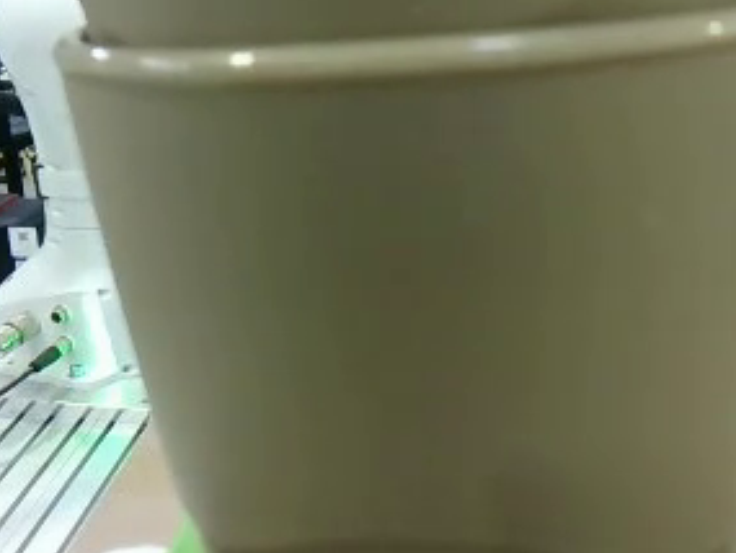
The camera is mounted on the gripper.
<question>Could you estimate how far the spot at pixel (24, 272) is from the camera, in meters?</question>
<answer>approximately 0.860 metres</answer>
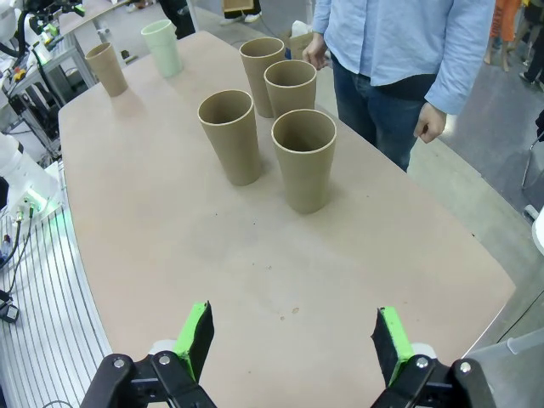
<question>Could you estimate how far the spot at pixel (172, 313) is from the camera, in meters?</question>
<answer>approximately 0.442 metres</answer>
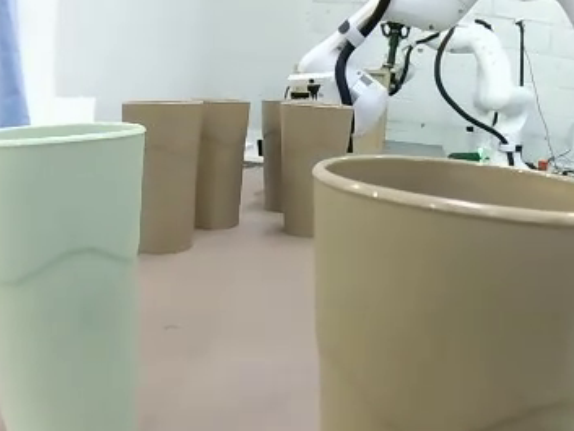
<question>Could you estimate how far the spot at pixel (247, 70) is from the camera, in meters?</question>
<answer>approximately 3.641 metres</answer>
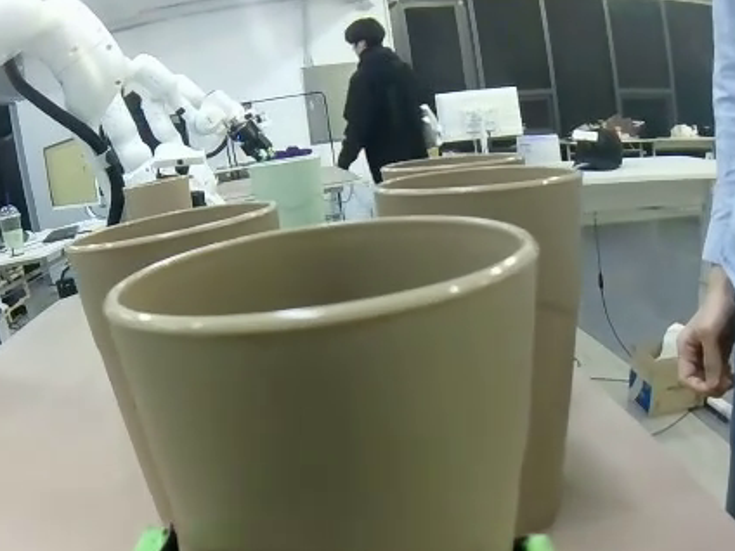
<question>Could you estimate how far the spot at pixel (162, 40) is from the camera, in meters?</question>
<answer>approximately 5.204 metres</answer>
